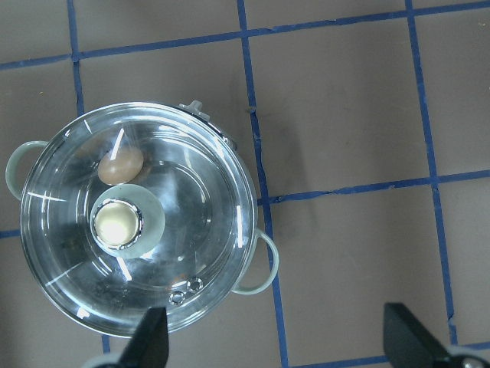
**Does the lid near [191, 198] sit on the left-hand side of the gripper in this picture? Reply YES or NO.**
YES

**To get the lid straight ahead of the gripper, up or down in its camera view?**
up

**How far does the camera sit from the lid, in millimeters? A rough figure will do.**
446 millimeters

